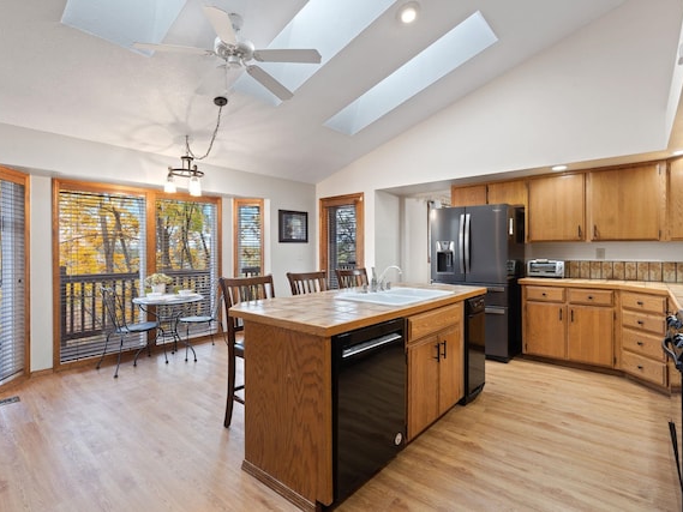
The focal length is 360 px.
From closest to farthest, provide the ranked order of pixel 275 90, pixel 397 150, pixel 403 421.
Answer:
pixel 403 421 → pixel 275 90 → pixel 397 150

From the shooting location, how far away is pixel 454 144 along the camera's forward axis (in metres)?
4.34

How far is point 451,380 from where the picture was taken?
2568mm

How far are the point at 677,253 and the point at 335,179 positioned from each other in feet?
13.9

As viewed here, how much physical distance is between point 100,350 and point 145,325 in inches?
26.4

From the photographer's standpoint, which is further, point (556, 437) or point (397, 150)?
point (397, 150)

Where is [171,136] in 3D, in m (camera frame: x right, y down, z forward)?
(-1.78, -1.26, 3.79)

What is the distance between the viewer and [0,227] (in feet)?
10.6

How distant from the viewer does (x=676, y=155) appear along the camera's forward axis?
3211 mm

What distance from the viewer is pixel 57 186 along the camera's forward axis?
3.74 m

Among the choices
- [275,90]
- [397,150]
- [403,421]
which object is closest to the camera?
[403,421]

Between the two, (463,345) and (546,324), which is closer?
(463,345)

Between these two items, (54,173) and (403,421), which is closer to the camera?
(403,421)

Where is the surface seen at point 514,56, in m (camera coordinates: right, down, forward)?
(1.82, -2.09, 3.70)

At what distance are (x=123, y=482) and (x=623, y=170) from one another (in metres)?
4.76

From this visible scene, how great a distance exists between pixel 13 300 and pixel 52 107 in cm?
182

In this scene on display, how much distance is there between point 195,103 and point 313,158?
74.9 inches

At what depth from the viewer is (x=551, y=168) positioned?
3.75 meters

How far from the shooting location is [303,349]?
1689 millimetres

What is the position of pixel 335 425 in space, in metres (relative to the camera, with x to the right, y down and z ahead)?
(-0.03, 0.77, 1.63)

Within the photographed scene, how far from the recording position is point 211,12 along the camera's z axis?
5.99 ft

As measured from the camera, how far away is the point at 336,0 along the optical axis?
291 cm

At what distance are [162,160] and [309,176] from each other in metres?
2.07
